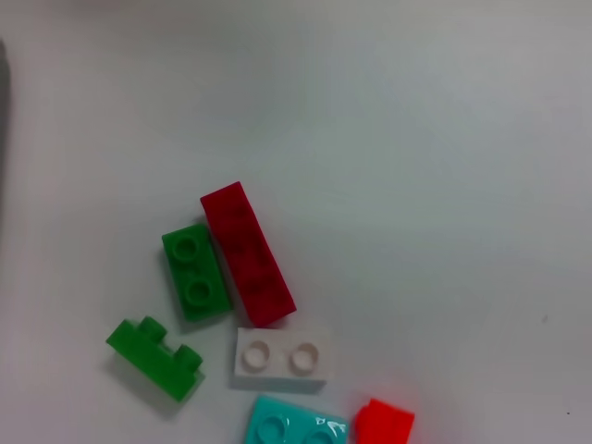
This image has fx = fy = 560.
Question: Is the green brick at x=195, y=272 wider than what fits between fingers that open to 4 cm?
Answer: No

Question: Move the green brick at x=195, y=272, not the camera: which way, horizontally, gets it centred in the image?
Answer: Right

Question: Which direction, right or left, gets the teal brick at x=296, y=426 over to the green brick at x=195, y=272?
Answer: Left

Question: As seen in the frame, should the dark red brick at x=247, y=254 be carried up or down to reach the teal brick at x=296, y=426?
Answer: Down

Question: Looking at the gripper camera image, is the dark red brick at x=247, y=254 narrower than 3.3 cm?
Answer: Yes

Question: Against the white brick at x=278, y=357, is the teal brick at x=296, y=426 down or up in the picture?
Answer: Down

